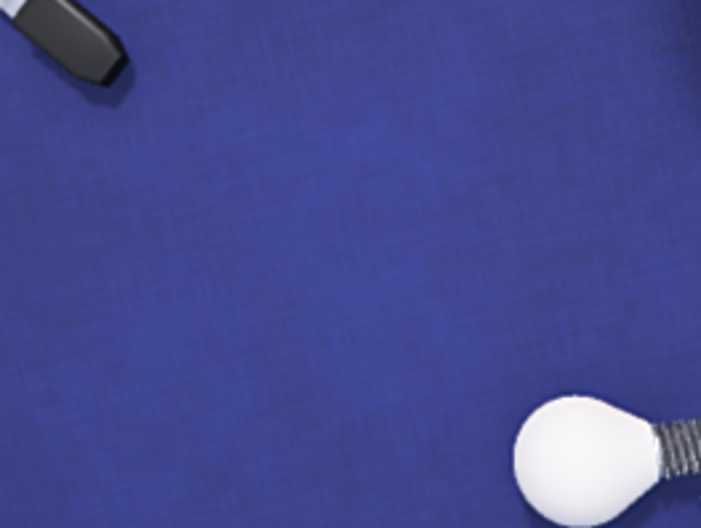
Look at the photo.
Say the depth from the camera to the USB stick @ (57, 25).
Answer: about 0.22 m
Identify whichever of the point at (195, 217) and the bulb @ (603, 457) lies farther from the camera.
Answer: the point at (195, 217)
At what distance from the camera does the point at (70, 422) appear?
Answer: about 0.24 m
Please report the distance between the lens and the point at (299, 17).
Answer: about 0.22 m
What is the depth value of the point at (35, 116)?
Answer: about 0.23 m
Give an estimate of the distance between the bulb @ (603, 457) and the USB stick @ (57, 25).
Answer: about 0.17 m
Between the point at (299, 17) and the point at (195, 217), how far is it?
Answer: about 0.06 m
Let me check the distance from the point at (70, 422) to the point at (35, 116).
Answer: about 0.08 m
